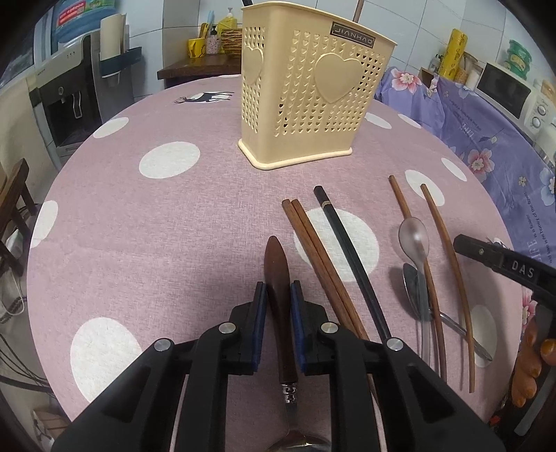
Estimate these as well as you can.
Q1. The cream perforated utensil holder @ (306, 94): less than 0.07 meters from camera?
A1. No

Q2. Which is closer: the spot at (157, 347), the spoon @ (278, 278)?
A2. the spot at (157, 347)

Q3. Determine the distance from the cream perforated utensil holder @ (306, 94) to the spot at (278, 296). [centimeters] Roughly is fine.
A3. About 16 centimeters apart.

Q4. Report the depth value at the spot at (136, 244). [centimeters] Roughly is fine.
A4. Close to 14 centimeters.

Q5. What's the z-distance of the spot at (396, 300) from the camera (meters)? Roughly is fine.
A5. Around 0.14 meters.

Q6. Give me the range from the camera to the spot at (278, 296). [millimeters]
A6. Depth: 116 millimeters.

